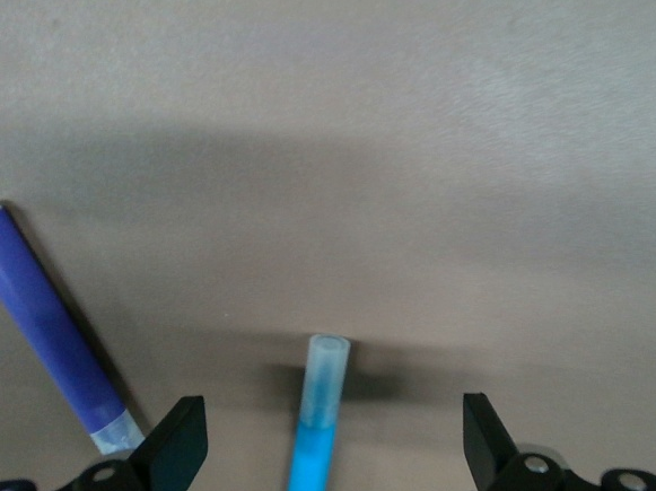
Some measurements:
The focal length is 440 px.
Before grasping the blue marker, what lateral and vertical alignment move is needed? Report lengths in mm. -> 8 millimetres to the left, 14 millimetres down
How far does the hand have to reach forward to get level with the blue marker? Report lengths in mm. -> around 10 millimetres
